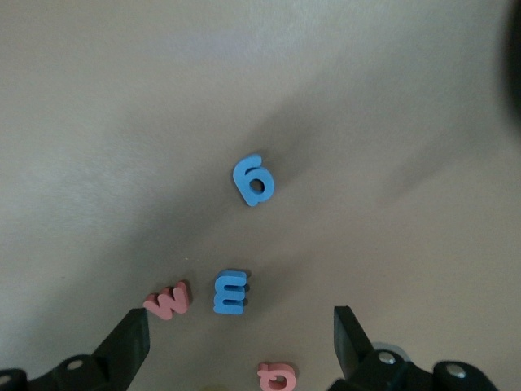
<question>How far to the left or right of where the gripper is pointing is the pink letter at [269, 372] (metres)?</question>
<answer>0.018 to the right</answer>
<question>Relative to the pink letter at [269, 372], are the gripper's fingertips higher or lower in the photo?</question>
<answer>higher</answer>
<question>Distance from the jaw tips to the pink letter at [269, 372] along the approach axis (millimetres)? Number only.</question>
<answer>102</answer>
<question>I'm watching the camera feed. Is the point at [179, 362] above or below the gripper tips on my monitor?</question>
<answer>below</answer>
